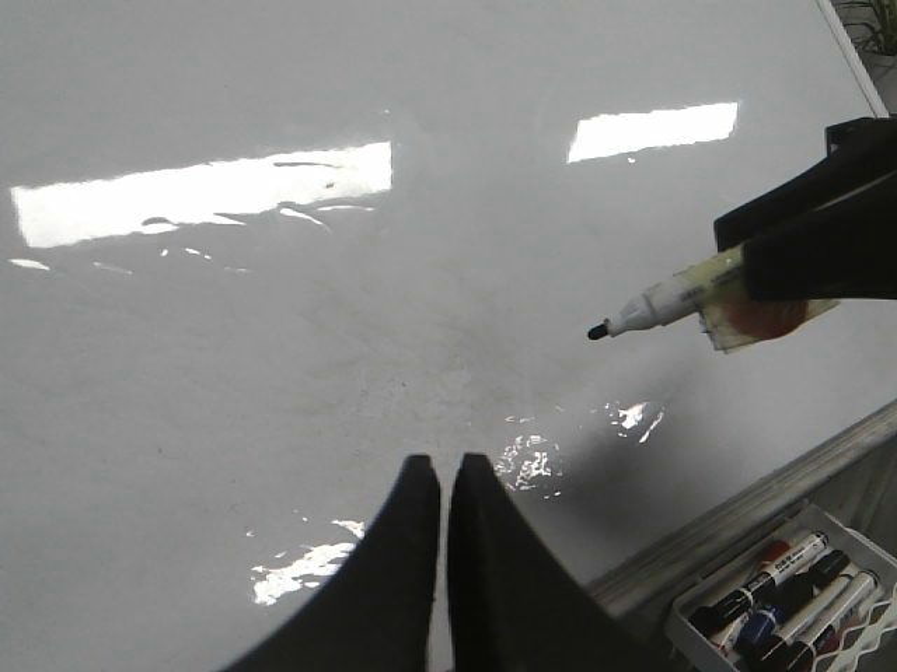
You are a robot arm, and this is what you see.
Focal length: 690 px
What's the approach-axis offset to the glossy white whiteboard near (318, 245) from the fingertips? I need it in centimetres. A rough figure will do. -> 19 centimetres forward.
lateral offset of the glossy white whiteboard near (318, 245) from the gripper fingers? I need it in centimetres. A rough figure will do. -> 5 centimetres to the left, roughly.
